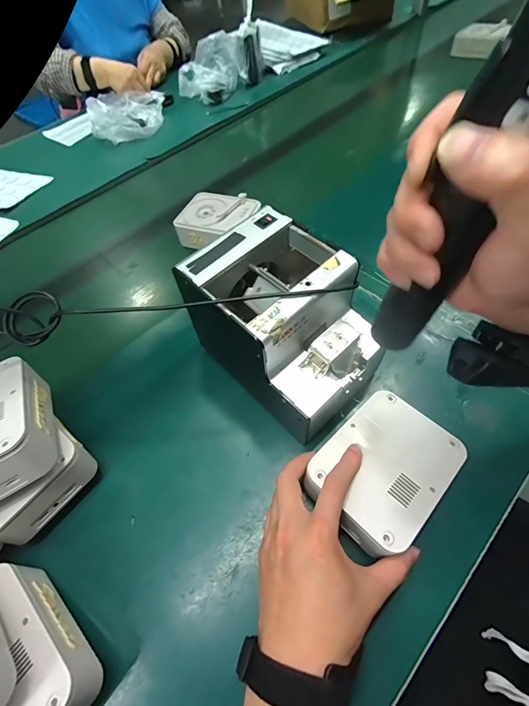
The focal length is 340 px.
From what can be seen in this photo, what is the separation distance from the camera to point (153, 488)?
35.8cm

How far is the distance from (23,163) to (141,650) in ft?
3.226

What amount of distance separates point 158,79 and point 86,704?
1300mm

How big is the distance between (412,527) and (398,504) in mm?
18

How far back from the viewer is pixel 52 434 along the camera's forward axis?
312 mm

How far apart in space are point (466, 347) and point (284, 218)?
206 mm

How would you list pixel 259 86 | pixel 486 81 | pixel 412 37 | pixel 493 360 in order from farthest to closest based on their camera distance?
pixel 412 37, pixel 259 86, pixel 493 360, pixel 486 81

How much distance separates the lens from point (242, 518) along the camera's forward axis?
337 mm

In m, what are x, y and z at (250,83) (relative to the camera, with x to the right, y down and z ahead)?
(-0.039, -0.732, 0.921)

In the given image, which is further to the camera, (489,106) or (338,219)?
(338,219)

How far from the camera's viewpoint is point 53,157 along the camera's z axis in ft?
2.663

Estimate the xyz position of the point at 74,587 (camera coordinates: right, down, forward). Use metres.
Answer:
(-0.175, 0.215, 0.312)

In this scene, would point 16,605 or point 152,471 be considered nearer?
point 16,605

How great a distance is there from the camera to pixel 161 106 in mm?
858

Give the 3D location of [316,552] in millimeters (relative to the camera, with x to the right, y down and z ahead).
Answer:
(37, 141, 241)

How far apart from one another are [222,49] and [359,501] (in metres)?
1.150

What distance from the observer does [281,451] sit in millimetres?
371

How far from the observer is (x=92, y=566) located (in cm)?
31.9

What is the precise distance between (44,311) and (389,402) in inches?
19.12

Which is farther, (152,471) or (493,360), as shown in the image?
(152,471)

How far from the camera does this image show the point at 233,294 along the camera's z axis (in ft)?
1.147

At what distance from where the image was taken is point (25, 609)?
0.265 metres

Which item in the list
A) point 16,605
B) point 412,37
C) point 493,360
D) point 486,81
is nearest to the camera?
point 486,81
